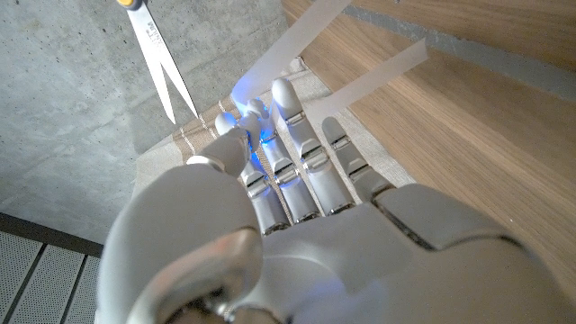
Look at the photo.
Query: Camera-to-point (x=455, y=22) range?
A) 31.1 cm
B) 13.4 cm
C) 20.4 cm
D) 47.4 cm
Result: C) 20.4 cm
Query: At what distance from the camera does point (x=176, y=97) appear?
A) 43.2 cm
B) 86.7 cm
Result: B) 86.7 cm
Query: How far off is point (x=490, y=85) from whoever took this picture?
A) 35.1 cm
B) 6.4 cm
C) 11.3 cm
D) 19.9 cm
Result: D) 19.9 cm
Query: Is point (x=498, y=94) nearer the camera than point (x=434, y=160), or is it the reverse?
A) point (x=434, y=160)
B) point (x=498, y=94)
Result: B) point (x=498, y=94)
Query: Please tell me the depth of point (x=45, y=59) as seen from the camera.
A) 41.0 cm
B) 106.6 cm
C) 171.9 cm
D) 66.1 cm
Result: D) 66.1 cm
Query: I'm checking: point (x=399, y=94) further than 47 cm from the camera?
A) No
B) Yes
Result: A) No
